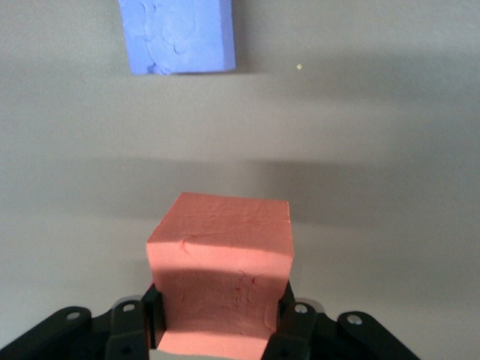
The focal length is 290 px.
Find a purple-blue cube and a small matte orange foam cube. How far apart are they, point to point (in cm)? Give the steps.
Purple-blue cube: at (174, 37), depth ≈ 17.5 cm
Small matte orange foam cube: at (220, 250), depth ≈ 11.8 cm
Difference across the image ≈ 12.0 cm
Depth difference = 17.5 − 11.8 = 5.7 cm
Distance = √(difference across the image² + depth difference²) = √(12.0² + 5.7²) = 13.3 cm
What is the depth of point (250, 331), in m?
0.13
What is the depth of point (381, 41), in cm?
21.4
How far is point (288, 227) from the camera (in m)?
0.14
